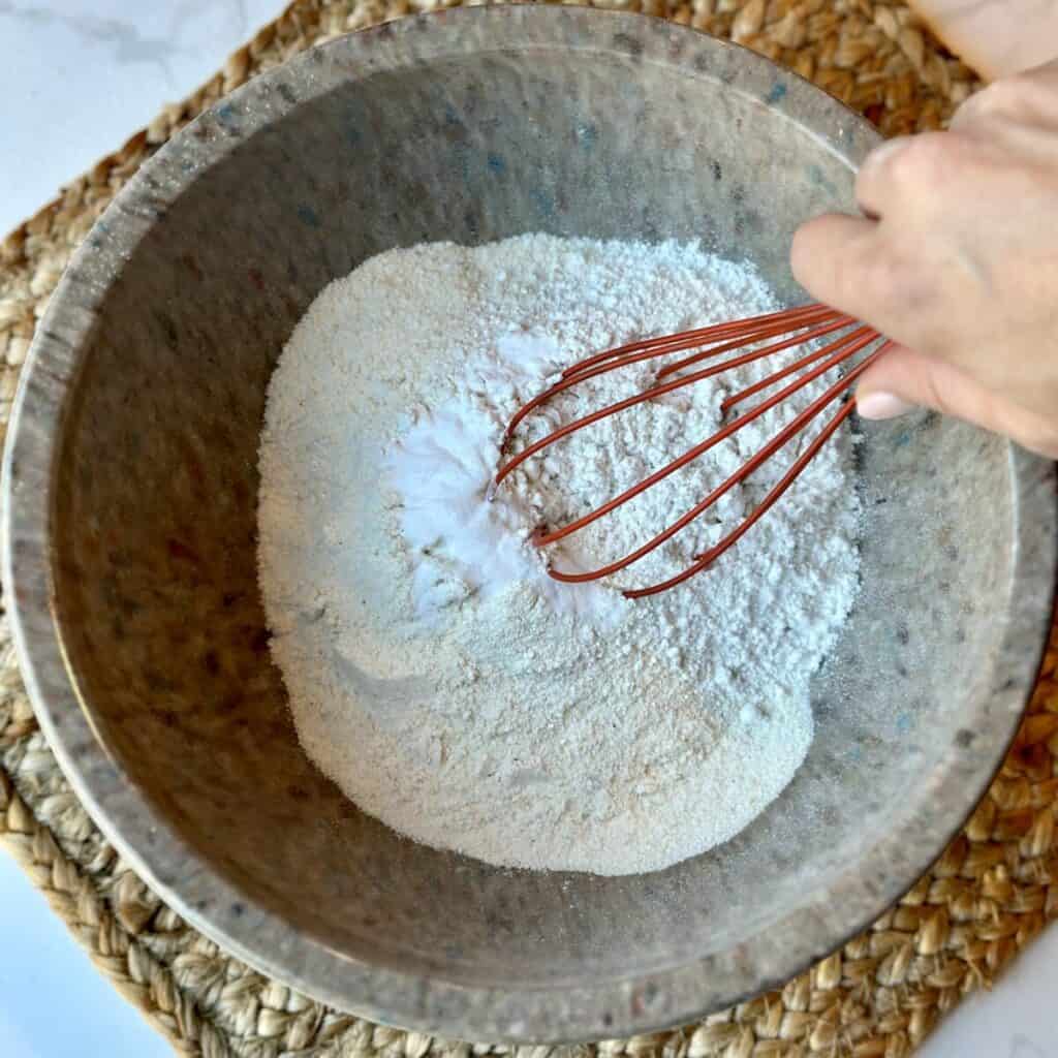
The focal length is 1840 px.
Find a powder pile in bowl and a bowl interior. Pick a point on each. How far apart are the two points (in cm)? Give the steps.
Powder pile in bowl: at (475, 595), depth ≈ 52.4 cm
Bowl interior: at (198, 495), depth ≈ 53.8 cm
Offset in the image plane ≈ 8.6 cm
Depth offset = 53.8 - 52.4 = 1.4 cm
Distance = √(offset in the image plane² + depth offset²) = √(8.6² + 1.4²) = 8.7 cm
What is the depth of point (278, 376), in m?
0.558
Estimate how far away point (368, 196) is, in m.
0.557
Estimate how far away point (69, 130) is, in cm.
60.6
